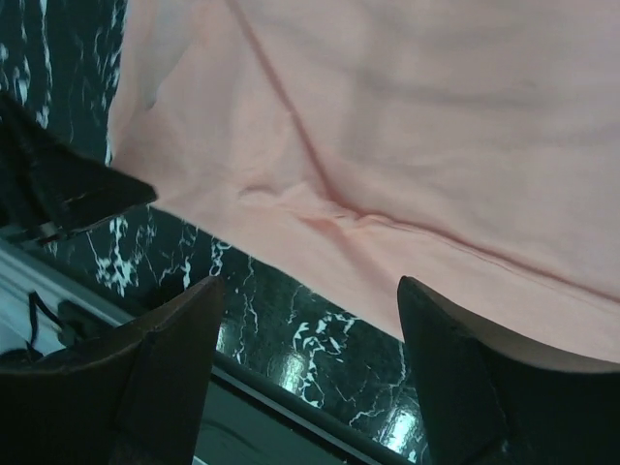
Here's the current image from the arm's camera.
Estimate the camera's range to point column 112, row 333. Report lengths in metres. 0.091 m
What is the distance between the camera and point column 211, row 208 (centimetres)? 36.0 cm
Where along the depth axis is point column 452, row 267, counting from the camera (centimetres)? 28.3 cm
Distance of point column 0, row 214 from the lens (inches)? 9.7 in
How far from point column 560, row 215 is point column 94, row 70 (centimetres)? 44.2 cm
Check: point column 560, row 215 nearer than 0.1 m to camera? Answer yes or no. no
